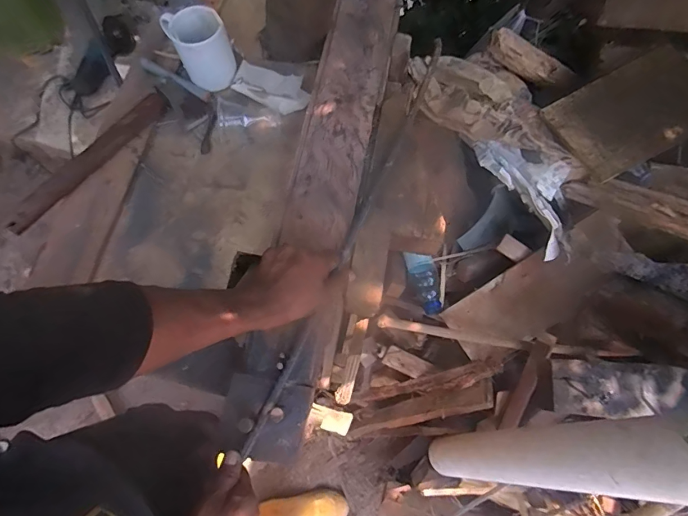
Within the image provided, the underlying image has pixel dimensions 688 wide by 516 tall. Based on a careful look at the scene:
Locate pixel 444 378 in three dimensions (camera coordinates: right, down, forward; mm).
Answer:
(228, 271, 955)

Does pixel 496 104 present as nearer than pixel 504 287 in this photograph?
Yes

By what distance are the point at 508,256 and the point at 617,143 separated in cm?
29.3

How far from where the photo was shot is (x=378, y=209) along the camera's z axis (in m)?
0.599

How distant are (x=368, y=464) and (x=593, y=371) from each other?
666 mm

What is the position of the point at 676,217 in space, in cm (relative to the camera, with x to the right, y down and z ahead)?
(60.0, -7.3, 76.4)

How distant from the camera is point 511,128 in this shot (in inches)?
30.02

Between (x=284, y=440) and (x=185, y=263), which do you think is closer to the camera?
(x=284, y=440)

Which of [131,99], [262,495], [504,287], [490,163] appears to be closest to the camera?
[131,99]

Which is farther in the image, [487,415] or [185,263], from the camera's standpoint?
[487,415]

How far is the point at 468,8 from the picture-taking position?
1.084 m

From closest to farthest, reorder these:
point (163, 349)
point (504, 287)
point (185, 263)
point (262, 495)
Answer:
point (163, 349)
point (185, 263)
point (504, 287)
point (262, 495)

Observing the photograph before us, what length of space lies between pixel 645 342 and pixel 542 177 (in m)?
0.405

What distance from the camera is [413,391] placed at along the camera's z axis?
1001 millimetres

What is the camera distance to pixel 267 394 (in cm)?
50.9

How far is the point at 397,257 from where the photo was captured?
3.042ft

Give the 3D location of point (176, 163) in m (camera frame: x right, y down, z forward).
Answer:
(-0.263, -0.147, 0.663)

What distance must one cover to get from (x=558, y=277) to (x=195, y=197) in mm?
719

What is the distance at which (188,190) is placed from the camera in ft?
2.137

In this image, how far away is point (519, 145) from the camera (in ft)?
2.515

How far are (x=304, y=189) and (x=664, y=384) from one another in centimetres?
65.1

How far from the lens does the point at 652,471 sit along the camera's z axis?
0.432m

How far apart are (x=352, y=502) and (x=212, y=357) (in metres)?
0.797
